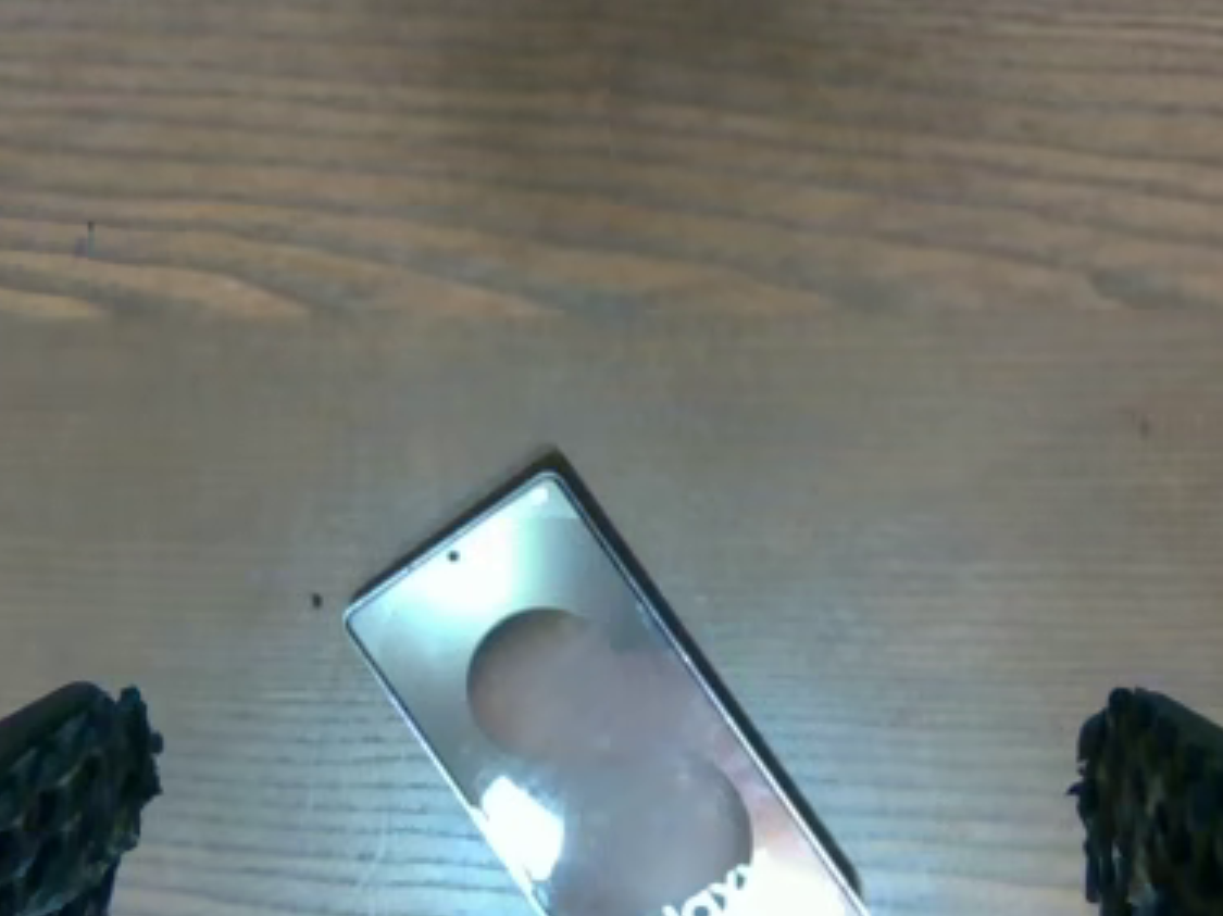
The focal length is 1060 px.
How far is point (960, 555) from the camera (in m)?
0.32
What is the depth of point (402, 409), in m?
0.32
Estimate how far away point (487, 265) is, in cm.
32.1
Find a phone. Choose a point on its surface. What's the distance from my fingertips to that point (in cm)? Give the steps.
Where the fingertips would meet: pixel (608, 750), depth: about 9.5 cm
Phone: pixel (670, 862), depth: about 30.5 cm
Forward = object depth - fingertip depth = 30.5 - 9.5 = 21.0 cm
Right of the fingertips: about 1.6 cm
Down from the fingertips: about 10.7 cm
Straight-line distance = sqrt(forward^2 + right^2 + down^2) = sqrt(21.0^2 + 1.6^2 + 10.7^2) = 23.6 cm
